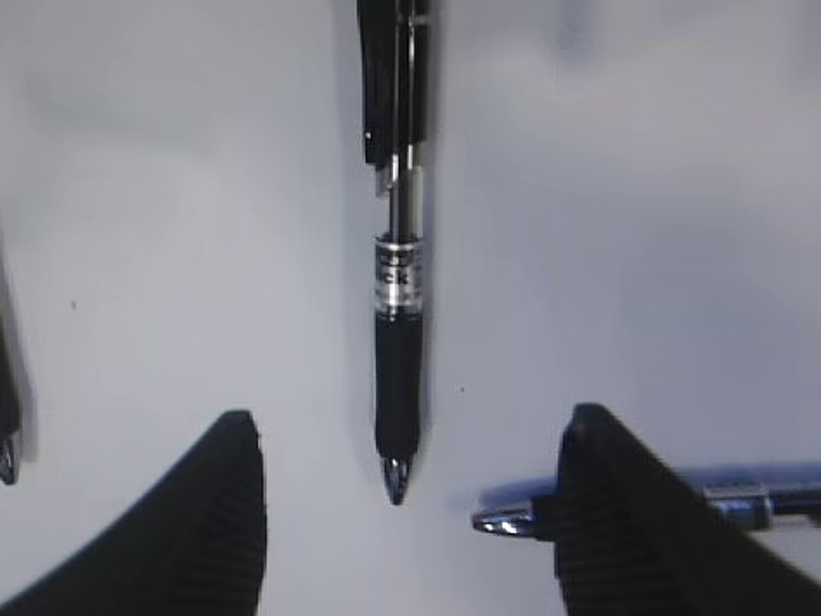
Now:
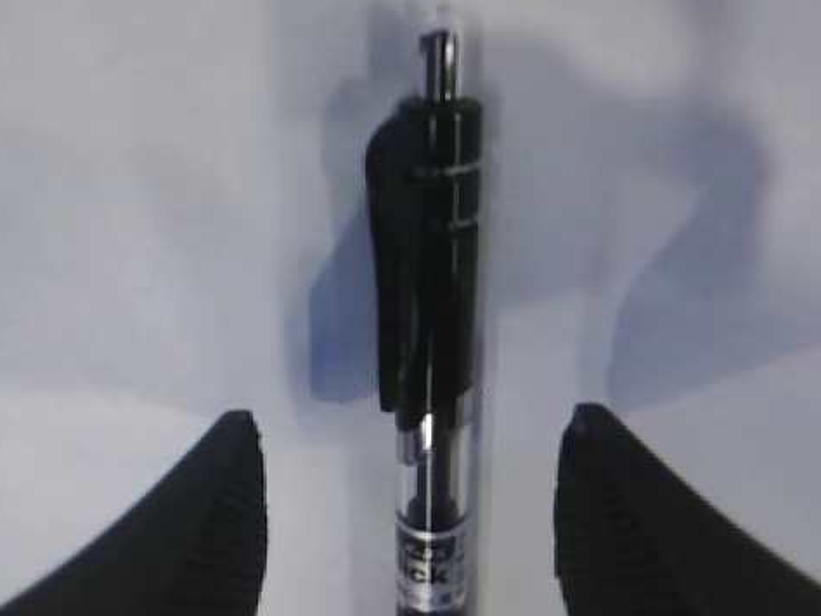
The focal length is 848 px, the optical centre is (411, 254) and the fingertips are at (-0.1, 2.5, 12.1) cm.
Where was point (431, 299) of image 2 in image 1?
[397, 69]
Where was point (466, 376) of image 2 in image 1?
[423, 131]
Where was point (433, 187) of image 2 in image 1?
out of view
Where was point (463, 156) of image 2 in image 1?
out of view
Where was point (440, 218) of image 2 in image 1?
[403, 13]
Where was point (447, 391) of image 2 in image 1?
[408, 137]
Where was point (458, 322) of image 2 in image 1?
[415, 87]
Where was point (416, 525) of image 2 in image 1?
[387, 240]
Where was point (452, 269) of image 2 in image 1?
[411, 52]
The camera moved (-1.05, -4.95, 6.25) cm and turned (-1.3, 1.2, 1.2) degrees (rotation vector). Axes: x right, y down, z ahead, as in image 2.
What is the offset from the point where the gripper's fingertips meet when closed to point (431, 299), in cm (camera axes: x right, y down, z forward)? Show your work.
In image 1: (397, 69)
Lens distortion: small
With the camera's turn undone = (397, 69) rotated by (1.3, -1.2, -1.2) degrees = (375, 49)
Disparity in y = 49 − 299 = -250 px
Pixels from centre = 49 − 254 = -205 px
Depth = (focal length × move down − pixels from centre × move ahead) / disparity = (848 × (-4.95) − (-205) × 6.25) / (-250) = (-4197.6 − (-1281.25)) / (-250) = -2916.35 / (-250) = 11.7 cm
Right of the camera = (x − centre x) × depth / focal length = (431 − 411) × 11.7 / 848 = 0.3 cm
Down from the camera = (y − centre y) × depth / focal length = (299 − 254) × 11.7 / 848 = 0.6 cm
Offset = (right, down, depth) − fingertips = (0.3, 0.6, 11.7) − (-0.1, 2.5, 12.1) = (0.4, -1.9, -0.4) cm
Would closing now pinch that exact spot? no
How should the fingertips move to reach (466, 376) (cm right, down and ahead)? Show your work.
In image 1: (423, 131)
Lens distortion: small
With the camera's turn undone = (423, 131) rotated by (1.3, -1.2, -1.2) degrees = (402, 111)
Disparity in y = 111 − 376 = -265 px
Pixels from centre = 111 − 254 = -143 px
Depth = (focal length × move down − pixels from centre × move ahead) / disparity = (848 × (-4.95) − (-143) × 6.25) / (-265) = (-4197.6 − (-893.75)) / (-265) = -3303.85 / (-265) = 12.5 cm
Right of the camera = (x − centre x) × depth / focal length = (466 − 411) × 12.5 / 848 = 0.8 cm
Down from the camera = (y − centre y) × depth / focal length = (376 − 254) × 12.5 / 848 = 1.8 cm
Offset = (right, down, depth) − fingertips = (0.8, 1.8, 12.5) − (-0.1, 2.5, 12.1) = (0.9, -0.7, 0.4) cm
Would closing now pinch that exact spot? maybe
